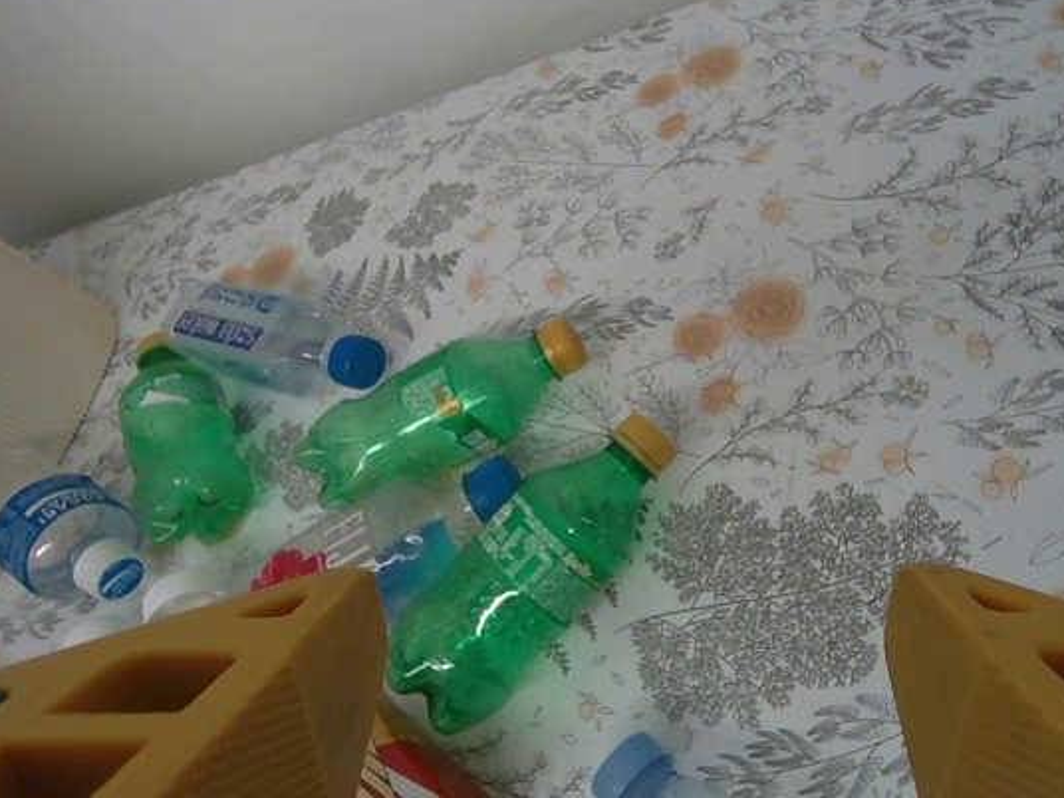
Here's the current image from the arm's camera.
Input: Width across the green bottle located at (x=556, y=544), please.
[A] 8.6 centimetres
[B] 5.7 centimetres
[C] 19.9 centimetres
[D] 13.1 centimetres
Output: B
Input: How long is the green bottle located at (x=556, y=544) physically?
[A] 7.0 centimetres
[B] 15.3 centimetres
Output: B
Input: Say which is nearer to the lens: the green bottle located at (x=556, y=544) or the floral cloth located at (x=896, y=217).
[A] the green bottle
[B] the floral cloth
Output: A
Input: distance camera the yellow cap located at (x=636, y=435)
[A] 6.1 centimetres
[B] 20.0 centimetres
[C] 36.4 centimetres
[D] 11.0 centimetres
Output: C
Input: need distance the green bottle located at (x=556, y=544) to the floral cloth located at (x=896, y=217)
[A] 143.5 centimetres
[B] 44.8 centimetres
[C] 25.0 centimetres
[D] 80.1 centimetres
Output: C
